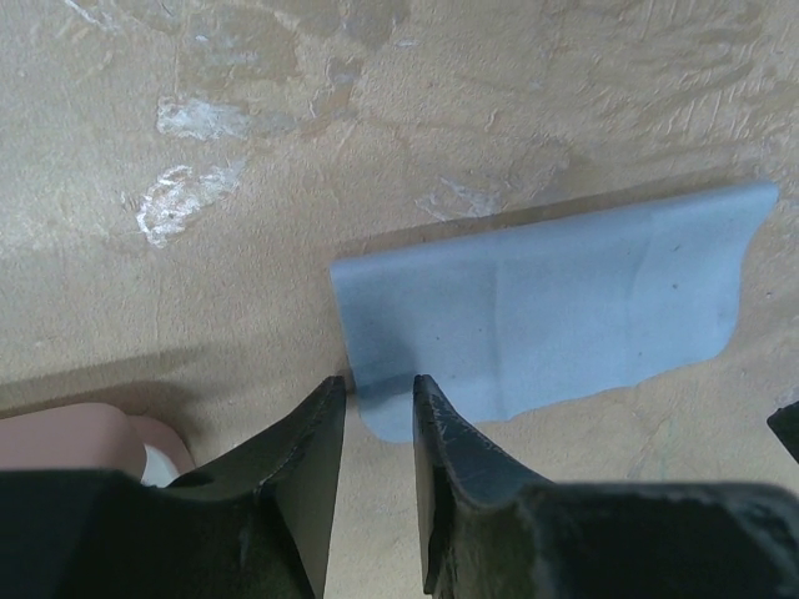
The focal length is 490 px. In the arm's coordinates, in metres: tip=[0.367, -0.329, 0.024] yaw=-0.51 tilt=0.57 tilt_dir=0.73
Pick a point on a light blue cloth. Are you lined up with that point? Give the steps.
Light blue cloth: at (528, 317)
Where the gripper would land: (376, 379)
Error right in the picture ≈ 0.050 m
Error up in the picture ≈ 0.018 m
Picture right, in the arm's axes = (cos(yaw), sin(yaw)) = (cos(-0.51), sin(-0.51)) = (0.873, -0.488)
Picture up, in the arm's axes = (-sin(yaw), cos(yaw)) = (0.488, 0.873)
Move = error right × picture right + error up × picture up = 0.050 × (0.873, -0.488) + 0.018 × (0.488, 0.873) = (0.052, -0.009) m
Goal = tip + move = (0.367, -0.329) + (0.052, -0.009) = (0.419, -0.338) m
Length of the move = √(0.052² + (-0.009)²) = 0.053 m
Lined up (within 0.02 m)? 0.053 ≥ 0.02, so no
